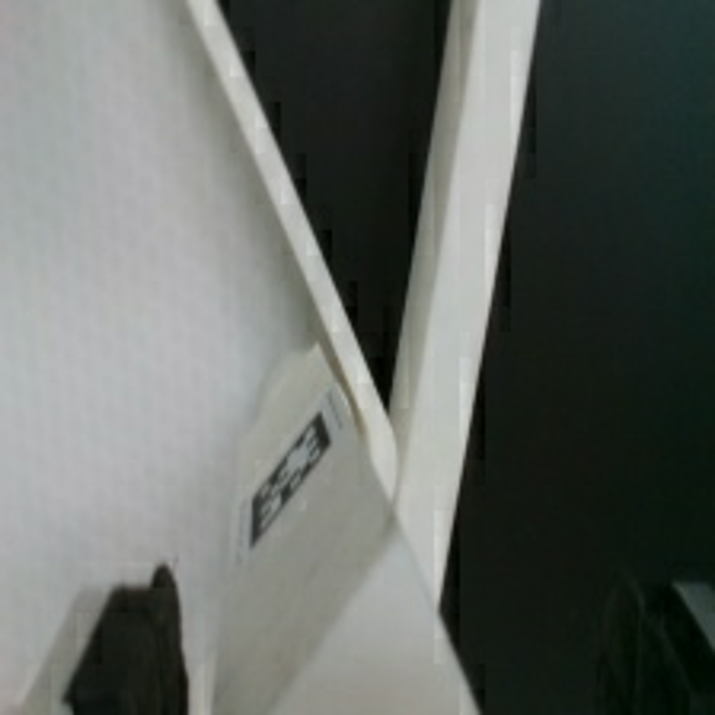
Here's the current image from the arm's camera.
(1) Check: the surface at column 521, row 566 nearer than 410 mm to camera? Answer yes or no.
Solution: yes
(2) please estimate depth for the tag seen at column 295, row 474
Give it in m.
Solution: about 0.112 m
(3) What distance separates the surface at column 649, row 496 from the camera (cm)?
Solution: about 22.4 cm
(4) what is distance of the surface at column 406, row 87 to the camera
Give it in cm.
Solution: about 18.8 cm
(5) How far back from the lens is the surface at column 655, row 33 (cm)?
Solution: about 20.6 cm
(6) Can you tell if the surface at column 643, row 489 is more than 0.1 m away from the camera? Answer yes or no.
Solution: yes
